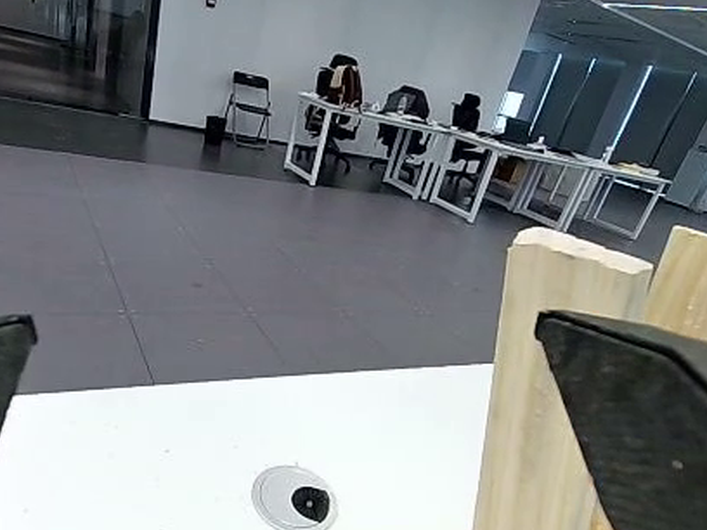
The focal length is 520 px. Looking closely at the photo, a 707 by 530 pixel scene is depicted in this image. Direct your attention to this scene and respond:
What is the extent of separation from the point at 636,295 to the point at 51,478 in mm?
330

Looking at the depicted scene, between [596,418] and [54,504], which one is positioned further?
[54,504]

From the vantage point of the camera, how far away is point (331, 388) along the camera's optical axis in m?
0.493

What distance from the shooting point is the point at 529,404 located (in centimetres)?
18.3

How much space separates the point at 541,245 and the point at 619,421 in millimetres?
95

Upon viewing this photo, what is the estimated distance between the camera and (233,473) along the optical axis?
1.154 feet

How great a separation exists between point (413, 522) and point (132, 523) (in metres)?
0.188

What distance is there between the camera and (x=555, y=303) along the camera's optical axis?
0.166 m

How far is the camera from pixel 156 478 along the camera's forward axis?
1.076 ft

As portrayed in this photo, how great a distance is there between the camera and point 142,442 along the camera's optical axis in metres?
0.355

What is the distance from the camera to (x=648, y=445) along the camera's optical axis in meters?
0.069

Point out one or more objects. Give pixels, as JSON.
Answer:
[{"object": "round cable grommet", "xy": [295, 497]}]

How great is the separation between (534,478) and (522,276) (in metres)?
0.077

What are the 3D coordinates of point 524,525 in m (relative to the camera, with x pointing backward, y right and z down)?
(-0.195, 0.065, 0.099)

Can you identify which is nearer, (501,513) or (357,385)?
(501,513)

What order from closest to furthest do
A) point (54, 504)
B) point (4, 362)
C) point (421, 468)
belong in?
1. point (4, 362)
2. point (54, 504)
3. point (421, 468)

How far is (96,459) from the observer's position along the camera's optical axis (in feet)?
1.074

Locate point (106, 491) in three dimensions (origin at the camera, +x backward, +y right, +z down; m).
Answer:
(-0.307, -0.154, 0.141)
